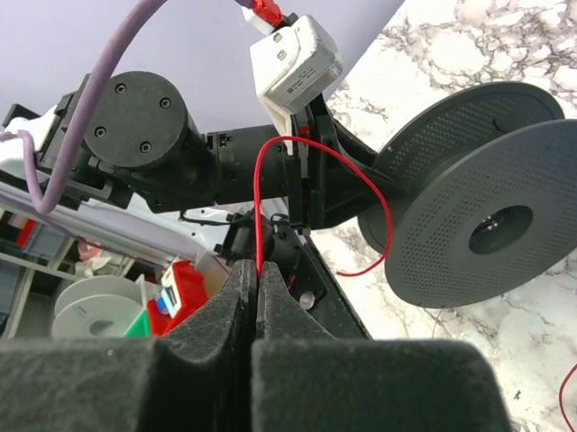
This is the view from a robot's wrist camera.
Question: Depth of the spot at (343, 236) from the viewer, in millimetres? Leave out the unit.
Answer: 599

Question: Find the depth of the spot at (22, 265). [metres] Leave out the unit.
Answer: 2.283

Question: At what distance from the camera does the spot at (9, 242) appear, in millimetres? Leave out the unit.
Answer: 2177

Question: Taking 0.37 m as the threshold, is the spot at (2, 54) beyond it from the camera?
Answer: yes

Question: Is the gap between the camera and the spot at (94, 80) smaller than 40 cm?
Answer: yes

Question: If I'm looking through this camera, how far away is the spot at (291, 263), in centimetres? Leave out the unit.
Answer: 63.1

